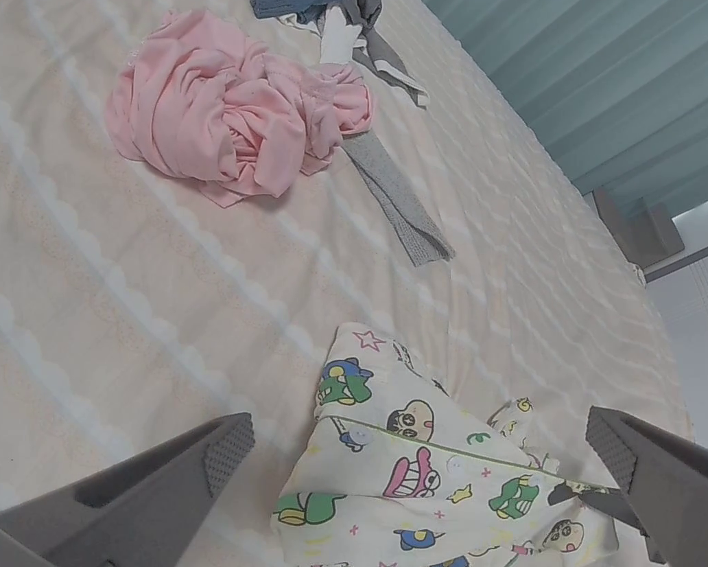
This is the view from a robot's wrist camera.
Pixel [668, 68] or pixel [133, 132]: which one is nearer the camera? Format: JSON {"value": "pixel [133, 132]"}
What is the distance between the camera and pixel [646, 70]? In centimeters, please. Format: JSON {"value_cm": 91.5}
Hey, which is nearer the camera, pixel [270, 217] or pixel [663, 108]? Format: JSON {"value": "pixel [270, 217]"}
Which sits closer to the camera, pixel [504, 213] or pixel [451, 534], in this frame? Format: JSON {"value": "pixel [451, 534]"}
